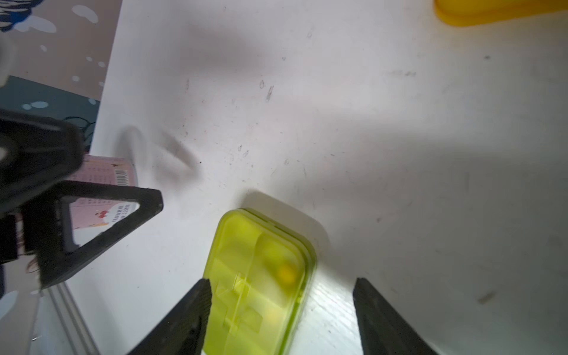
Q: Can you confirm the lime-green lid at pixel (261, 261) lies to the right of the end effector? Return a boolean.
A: False
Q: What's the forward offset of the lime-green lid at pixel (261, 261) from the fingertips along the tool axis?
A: 2 cm.
